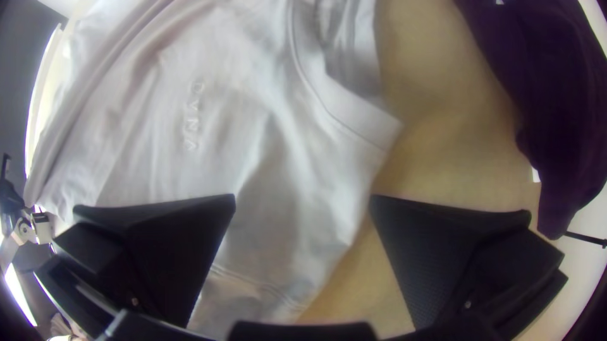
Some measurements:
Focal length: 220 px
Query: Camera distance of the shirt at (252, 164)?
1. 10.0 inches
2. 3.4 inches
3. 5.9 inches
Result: 3
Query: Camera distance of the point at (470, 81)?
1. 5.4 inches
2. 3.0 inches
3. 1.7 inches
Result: 1
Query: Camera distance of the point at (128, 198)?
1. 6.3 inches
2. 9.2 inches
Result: 1
